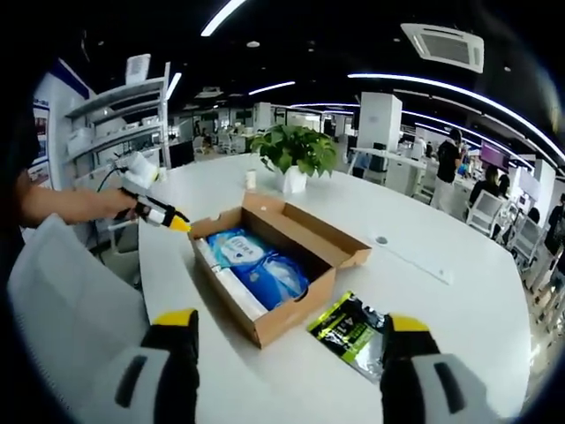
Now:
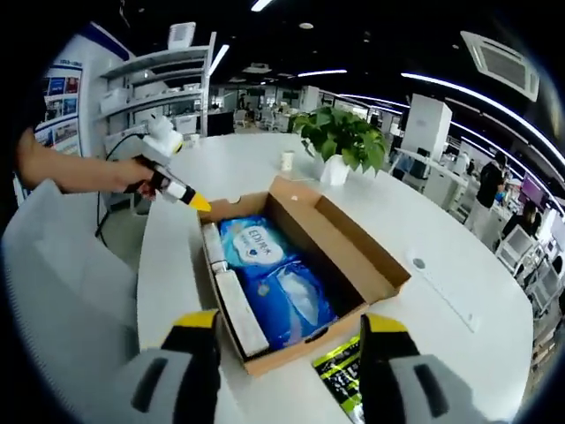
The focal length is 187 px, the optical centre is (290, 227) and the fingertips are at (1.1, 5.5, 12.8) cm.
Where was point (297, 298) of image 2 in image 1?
[282, 277]
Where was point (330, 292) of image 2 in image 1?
[305, 269]
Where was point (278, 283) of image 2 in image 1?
[265, 270]
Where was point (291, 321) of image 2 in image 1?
[281, 293]
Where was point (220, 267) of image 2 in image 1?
[216, 269]
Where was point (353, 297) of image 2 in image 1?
[323, 266]
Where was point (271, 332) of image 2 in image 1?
[267, 302]
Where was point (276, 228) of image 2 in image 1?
[253, 234]
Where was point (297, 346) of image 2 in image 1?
[289, 304]
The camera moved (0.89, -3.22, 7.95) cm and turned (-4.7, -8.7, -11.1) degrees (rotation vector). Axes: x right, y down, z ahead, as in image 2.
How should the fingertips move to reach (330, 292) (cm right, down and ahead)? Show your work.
In image 1: (305, 269)
Lens distortion: too large to triangulate
Depth ≈ 23.2 cm
Right of the camera ≈ 5.3 cm
Down from the camera ≈ 8.7 cm
Offset = (right, down, depth) - fingertips = (5.3, 8.7, 23.2) - (1.1, 5.5, 12.8) = (4.2, 3.2, 10.4) cm
Between the fingers? no
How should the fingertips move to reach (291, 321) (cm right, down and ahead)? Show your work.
In image 1: (281, 293)
Lens distortion: too large to triangulate
Depth ≈ 19.1 cm
Right of the camera ≈ 0.2 cm
Down from the camera ≈ 10.7 cm
Offset = (right, down, depth) - fingertips = (0.2, 10.7, 19.1) - (1.1, 5.5, 12.8) = (-0.9, 5.2, 6.3) cm
Between the fingers? no
